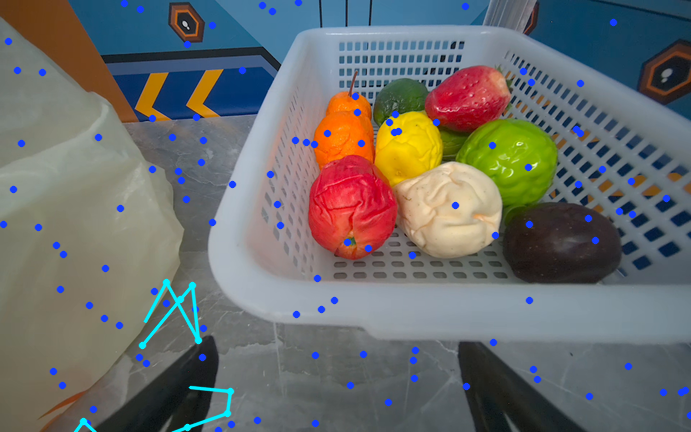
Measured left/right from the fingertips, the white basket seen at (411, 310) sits 2.4 cm to the right.
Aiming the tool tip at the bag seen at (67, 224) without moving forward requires 12.2 cm to the left and 3.2 cm up.
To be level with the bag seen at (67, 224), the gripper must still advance 3.6 cm.
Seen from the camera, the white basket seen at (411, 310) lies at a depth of 7.7 cm.
